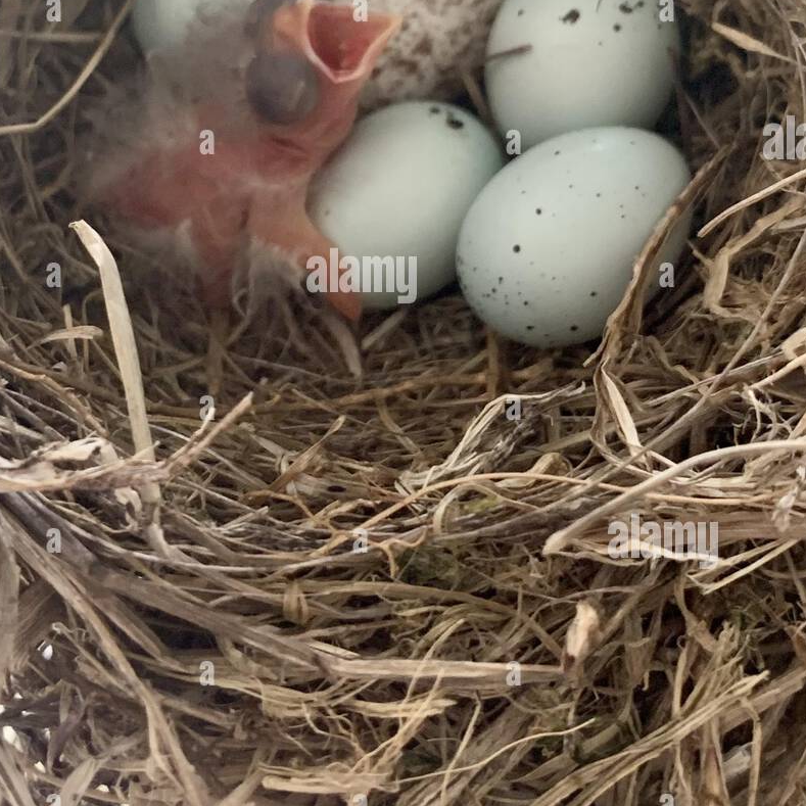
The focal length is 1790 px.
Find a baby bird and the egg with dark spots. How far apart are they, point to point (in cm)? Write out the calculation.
Baby bird: pixel (238, 135), depth: about 13.6 cm
Egg with dark spots: pixel (570, 232), depth: about 12.5 cm
Difference across the image: about 2.5 cm
Depth difference = 13.6 - 12.5 = 1.1 cm
Total distance = sqrt(difference across the image^2 + depth difference^2) = sqrt(2.5^2 + 1.1^2) = 2.7 cm
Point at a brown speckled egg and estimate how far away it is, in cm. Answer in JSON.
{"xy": [428, 2], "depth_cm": 13.7}
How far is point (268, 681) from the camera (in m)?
0.111
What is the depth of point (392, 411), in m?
0.132
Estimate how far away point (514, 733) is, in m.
0.111
